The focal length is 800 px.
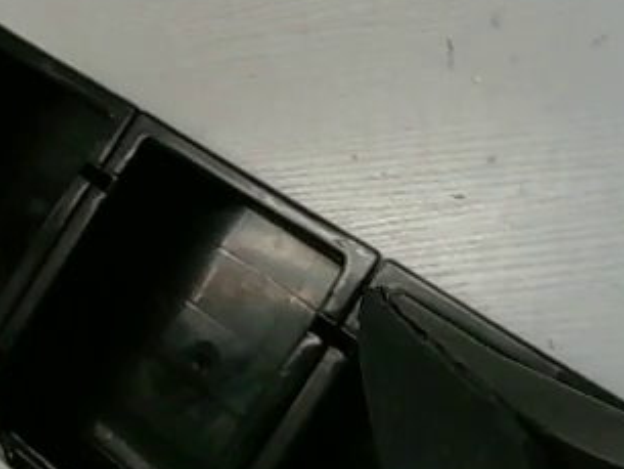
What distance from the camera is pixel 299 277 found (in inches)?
15.10

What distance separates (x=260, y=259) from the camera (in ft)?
1.276

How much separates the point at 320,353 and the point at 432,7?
0.189 metres

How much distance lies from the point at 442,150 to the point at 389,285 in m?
0.111

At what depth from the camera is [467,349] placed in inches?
4.48

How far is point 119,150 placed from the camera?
13.12 inches

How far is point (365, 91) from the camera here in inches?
15.60

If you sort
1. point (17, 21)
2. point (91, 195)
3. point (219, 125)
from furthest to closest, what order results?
point (17, 21) > point (219, 125) > point (91, 195)

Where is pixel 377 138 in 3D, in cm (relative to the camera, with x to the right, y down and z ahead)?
(3.0, -4.6, 39.1)

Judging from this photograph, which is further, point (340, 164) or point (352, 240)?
point (340, 164)

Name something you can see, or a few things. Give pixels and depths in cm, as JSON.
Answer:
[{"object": "black three-compartment tray", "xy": [197, 363], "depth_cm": 38.4}]

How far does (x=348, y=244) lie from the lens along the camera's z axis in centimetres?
29.8

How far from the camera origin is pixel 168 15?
428 mm

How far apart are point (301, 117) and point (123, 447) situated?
0.605ft

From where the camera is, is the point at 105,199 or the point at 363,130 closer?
the point at 105,199

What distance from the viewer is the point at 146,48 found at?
16.84 inches

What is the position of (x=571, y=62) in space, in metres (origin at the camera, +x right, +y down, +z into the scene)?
(0.114, -0.077, 0.377)

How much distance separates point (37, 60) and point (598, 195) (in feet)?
0.821
